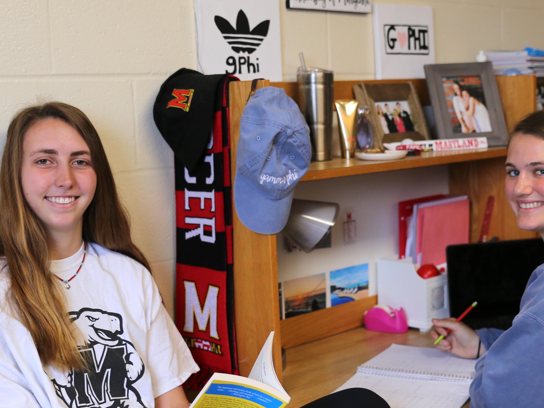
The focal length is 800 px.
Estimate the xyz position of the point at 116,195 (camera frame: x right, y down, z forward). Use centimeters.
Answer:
(-33, -2, 173)

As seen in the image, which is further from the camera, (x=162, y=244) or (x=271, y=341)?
(x=162, y=244)

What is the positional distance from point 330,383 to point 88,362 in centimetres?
62

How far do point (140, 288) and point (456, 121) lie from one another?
3.86ft

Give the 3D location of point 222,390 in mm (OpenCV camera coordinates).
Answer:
(-83, 313, 1324)

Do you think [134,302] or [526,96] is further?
[526,96]

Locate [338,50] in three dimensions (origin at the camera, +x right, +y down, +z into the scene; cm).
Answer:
(19, -44, 228)

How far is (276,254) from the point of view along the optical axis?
6.04ft

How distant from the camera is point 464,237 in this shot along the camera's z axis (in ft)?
8.39

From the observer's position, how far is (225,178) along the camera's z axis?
1.77 metres

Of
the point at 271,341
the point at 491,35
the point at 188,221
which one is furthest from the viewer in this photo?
the point at 491,35

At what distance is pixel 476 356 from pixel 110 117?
105cm

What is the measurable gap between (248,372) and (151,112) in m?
0.65

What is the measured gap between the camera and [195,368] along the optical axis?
1.74 m

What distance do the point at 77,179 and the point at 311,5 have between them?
91cm

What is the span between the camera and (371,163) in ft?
6.50

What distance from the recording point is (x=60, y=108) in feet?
5.37

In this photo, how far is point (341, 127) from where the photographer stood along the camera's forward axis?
2164 millimetres

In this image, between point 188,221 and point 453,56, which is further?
point 453,56

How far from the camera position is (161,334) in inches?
66.9

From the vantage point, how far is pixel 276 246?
6.30 ft

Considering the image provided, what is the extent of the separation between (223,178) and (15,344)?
58 cm

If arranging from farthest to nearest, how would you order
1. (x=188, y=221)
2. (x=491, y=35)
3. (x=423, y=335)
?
(x=491, y=35)
(x=423, y=335)
(x=188, y=221)
